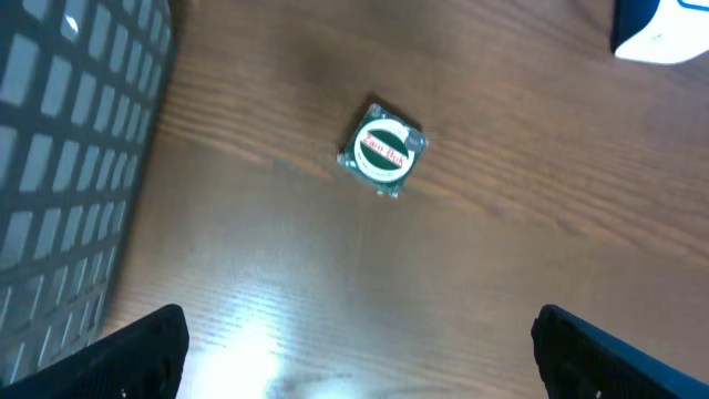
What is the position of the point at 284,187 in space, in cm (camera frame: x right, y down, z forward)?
(-7.0, -1.2, 34.0)

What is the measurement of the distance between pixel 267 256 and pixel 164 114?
0.160 metres

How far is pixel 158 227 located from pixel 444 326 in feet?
0.950

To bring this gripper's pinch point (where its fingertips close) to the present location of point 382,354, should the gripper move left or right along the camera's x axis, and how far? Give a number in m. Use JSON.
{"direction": "right", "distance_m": 0.025}

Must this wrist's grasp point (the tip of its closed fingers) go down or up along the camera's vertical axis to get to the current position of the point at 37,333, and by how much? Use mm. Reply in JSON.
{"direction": "down", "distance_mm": 38}

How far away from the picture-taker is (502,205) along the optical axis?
37.0 cm

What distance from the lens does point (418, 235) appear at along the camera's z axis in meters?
0.358

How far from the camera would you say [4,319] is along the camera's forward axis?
16.3 cm

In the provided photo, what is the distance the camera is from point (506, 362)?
37.1 centimetres

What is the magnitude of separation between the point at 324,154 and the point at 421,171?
9.8cm

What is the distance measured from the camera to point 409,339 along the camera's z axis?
0.357 meters

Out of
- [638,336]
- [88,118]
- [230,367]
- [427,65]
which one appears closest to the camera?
[88,118]

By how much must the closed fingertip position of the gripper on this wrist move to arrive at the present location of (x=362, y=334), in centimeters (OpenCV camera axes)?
(0.6, 9.7, 25.6)

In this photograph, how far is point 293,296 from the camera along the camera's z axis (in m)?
0.342

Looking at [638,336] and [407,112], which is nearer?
[407,112]

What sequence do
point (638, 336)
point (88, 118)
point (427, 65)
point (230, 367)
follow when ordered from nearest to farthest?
1. point (88, 118)
2. point (230, 367)
3. point (427, 65)
4. point (638, 336)

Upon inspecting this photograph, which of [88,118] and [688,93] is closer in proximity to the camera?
[88,118]

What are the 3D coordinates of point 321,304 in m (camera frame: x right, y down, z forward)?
(-0.035, 0.100, 0.345)

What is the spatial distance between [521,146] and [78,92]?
0.366m

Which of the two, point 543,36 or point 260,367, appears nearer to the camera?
point 260,367

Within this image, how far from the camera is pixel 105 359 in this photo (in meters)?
0.070

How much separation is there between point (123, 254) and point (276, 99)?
19.7cm

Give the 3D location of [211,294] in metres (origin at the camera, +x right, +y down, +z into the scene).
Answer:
(-0.136, 0.087, 0.331)

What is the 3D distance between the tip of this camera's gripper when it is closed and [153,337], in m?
0.049

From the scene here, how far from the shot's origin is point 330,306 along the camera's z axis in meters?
0.346

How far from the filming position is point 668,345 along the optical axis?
0.397 metres

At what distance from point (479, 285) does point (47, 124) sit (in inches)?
14.03
